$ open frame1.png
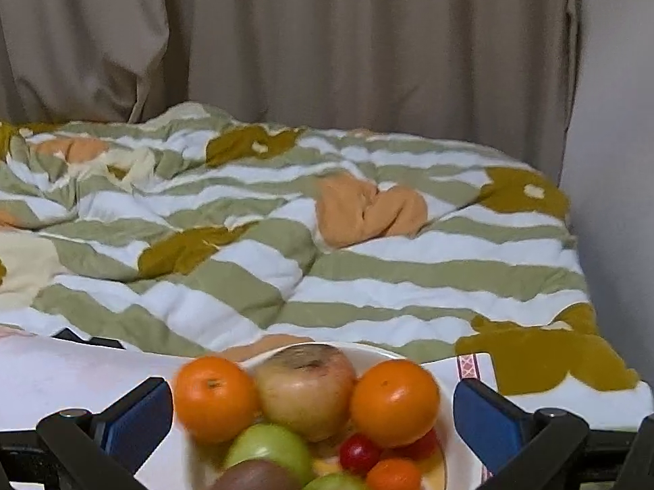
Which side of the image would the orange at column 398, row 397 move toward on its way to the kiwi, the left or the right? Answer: Left
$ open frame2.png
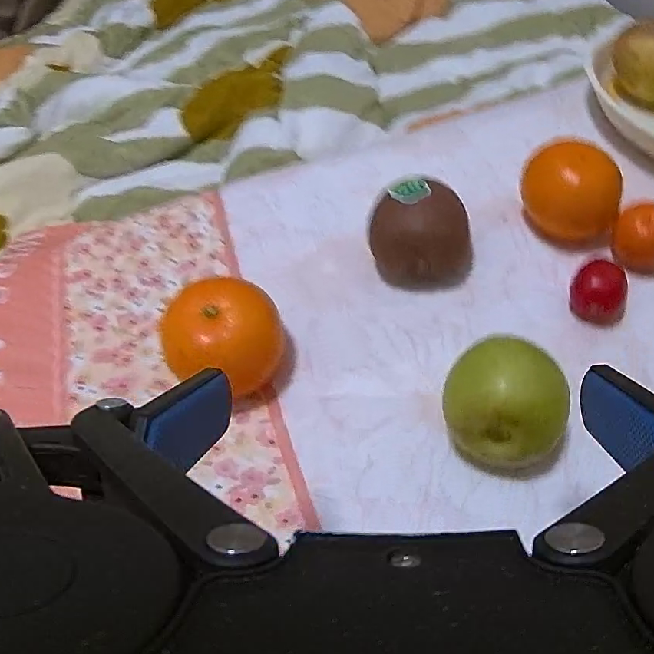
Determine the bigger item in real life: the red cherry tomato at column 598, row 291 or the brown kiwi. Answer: The brown kiwi
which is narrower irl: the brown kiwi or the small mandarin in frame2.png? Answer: The small mandarin
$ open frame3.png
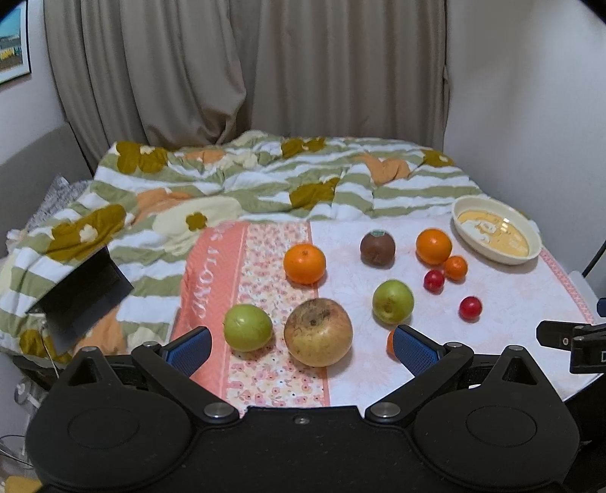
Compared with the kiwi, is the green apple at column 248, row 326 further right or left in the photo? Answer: Left
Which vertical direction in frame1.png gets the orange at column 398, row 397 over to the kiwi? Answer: Down
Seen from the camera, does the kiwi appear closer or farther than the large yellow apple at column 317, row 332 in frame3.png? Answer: Farther
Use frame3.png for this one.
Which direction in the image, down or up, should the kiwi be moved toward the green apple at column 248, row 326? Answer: Down
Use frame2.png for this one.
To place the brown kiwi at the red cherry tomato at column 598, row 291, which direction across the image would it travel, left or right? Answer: Right
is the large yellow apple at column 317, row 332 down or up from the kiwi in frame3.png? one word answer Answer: Down
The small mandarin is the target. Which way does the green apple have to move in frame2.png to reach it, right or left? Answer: Right
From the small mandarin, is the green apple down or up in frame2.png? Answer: Down
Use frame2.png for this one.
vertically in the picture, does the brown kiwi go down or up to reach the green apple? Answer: Down
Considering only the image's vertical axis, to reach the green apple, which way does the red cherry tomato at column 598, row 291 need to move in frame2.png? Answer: Down
